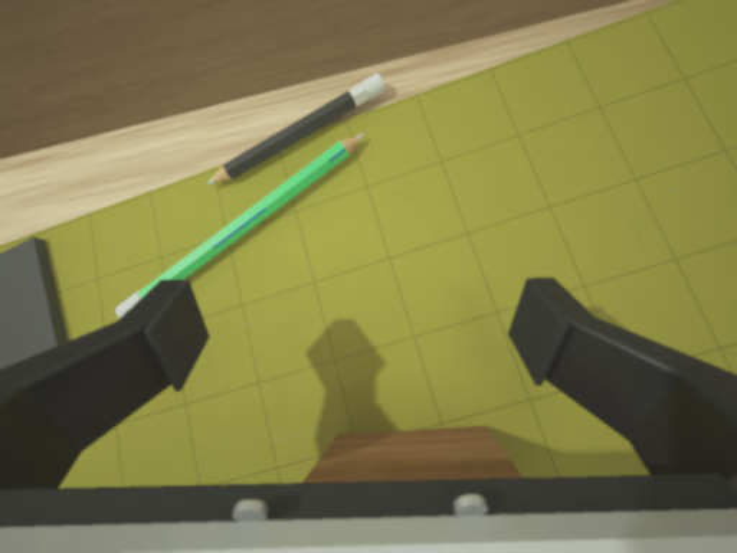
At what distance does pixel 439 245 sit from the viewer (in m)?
0.147

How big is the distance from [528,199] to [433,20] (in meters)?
1.184

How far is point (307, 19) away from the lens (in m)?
1.099

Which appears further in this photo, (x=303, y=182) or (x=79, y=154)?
(x=79, y=154)

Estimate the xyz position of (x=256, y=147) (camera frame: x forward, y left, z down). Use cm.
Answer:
(16.0, 5.5, -6.3)

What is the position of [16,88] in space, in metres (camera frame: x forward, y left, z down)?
(1.236, 1.341, -0.716)

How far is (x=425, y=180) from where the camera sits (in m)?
0.153

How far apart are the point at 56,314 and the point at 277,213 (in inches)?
4.94

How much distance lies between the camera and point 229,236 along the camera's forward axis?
0.155 metres

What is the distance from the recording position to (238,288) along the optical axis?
0.158 metres

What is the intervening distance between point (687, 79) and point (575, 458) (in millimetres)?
170

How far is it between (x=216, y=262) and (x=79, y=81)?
1600 millimetres

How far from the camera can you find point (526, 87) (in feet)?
0.505

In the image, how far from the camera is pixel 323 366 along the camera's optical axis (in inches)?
5.75

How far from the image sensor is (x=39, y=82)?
122.4cm

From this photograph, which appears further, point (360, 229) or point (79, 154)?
point (79, 154)
